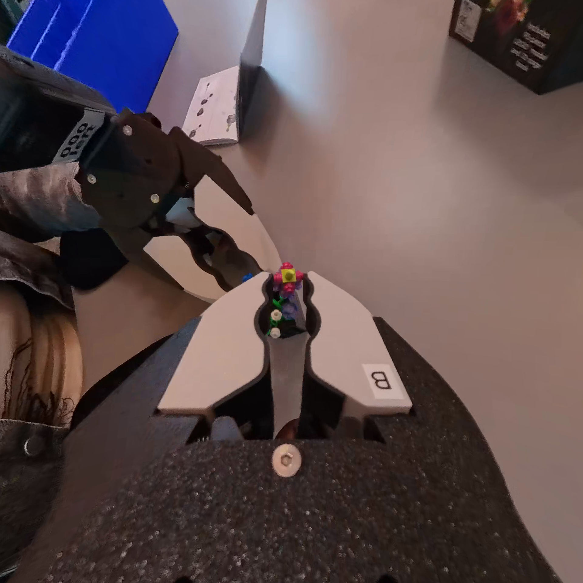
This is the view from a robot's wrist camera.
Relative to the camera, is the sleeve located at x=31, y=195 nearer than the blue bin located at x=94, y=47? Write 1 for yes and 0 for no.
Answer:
1
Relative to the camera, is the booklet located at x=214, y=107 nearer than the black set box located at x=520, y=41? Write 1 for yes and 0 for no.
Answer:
0
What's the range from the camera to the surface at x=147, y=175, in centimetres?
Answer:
I'd estimate 16.1 centimetres.
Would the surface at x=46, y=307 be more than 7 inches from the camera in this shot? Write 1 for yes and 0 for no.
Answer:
1
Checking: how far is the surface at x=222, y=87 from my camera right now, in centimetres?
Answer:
Its depth is about 32.4 centimetres.
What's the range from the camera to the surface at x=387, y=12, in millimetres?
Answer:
The depth is 266 millimetres.
